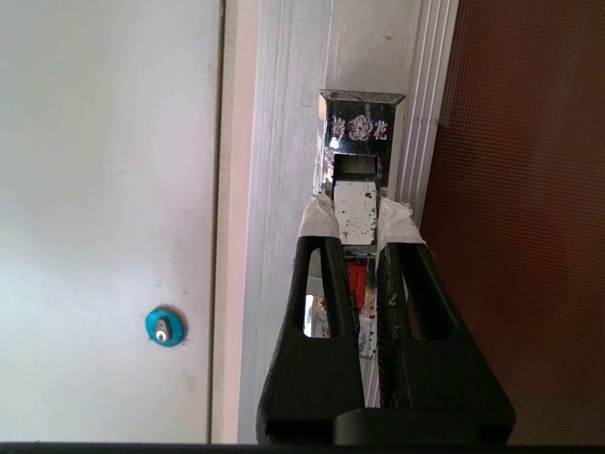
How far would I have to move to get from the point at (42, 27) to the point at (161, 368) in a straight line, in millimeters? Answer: Estimated: 364 millimeters.
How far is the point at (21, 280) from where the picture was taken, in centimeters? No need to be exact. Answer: The camera is 47 centimeters from the point at (21, 280).
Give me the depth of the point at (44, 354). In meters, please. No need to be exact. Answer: Roughly 0.50 meters.
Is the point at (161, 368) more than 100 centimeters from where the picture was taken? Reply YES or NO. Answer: NO
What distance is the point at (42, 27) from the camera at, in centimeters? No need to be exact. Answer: It's roughly 38 centimeters from the lens.
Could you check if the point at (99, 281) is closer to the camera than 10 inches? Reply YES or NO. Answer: NO
